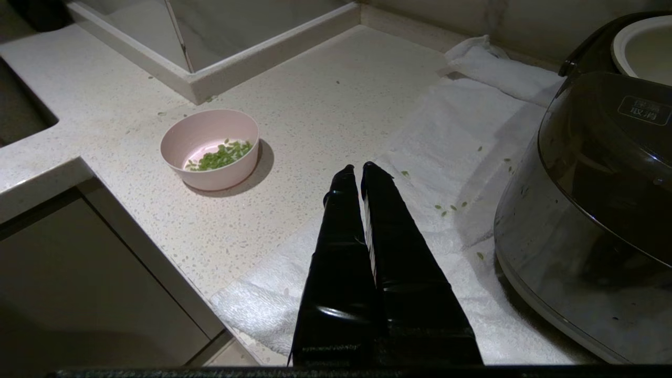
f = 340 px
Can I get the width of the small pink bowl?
about 120 mm
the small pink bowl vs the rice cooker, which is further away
the small pink bowl
